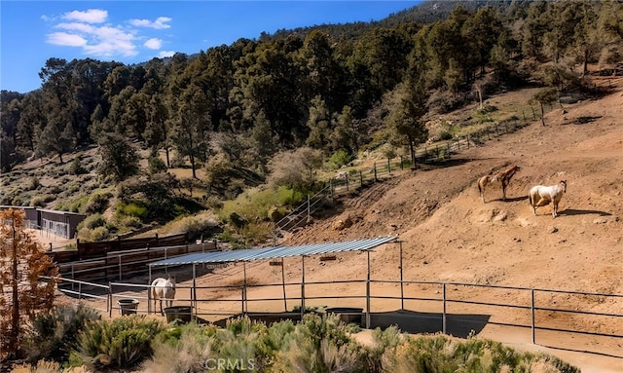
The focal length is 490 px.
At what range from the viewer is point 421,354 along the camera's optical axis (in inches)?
313

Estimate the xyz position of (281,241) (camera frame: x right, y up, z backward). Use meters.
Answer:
(-1.60, -2.93, -26.48)

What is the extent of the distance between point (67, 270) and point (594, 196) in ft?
75.3

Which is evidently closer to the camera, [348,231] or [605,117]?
[348,231]

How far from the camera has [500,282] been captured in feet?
55.8

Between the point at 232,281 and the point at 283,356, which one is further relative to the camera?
the point at 232,281

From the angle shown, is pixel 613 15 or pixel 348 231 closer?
pixel 348 231

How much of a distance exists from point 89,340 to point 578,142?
29.3 meters

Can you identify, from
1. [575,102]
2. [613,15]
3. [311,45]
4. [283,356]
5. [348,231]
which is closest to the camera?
[283,356]

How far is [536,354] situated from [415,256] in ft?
44.0

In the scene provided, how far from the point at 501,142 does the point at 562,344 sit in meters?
25.2

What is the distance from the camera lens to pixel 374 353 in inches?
355

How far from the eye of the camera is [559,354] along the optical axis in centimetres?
1067

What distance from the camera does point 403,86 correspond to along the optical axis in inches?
1933

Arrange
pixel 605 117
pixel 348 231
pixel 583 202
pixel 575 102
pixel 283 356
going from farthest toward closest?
1. pixel 575 102
2. pixel 605 117
3. pixel 348 231
4. pixel 583 202
5. pixel 283 356

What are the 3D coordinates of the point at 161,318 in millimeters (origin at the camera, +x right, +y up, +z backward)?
(-4160, -3662, -13625)

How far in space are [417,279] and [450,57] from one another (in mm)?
46279

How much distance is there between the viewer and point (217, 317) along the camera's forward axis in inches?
611

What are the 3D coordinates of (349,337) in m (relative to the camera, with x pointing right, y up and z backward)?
(0.74, -2.90, -9.45)

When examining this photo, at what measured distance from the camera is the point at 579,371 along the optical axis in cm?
807

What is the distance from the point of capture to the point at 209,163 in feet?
146

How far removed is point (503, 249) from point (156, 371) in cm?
1503

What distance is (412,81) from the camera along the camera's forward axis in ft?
186
